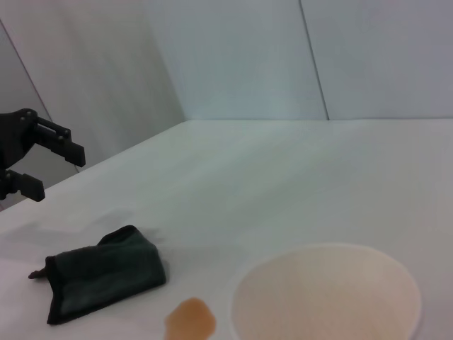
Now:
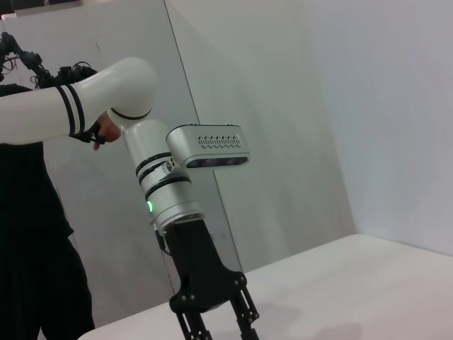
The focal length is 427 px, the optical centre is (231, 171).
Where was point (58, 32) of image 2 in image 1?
out of view
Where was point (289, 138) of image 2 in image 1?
[111, 40]
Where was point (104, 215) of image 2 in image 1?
out of view
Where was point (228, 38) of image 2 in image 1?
out of view
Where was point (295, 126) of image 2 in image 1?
[114, 25]
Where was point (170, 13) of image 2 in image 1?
out of view
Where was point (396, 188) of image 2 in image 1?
[212, 63]
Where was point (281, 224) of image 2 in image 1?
[121, 138]
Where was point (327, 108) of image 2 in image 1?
out of view
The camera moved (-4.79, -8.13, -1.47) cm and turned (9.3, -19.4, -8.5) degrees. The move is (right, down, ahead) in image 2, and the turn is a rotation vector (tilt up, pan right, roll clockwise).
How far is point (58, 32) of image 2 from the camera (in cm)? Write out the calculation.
Match in image 1: out of view, so can't triangulate
Depth by eye ~ 187.8 cm
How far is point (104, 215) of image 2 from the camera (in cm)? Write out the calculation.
Match in image 1: out of view, so can't triangulate
Depth by eye ~ 195.4 cm
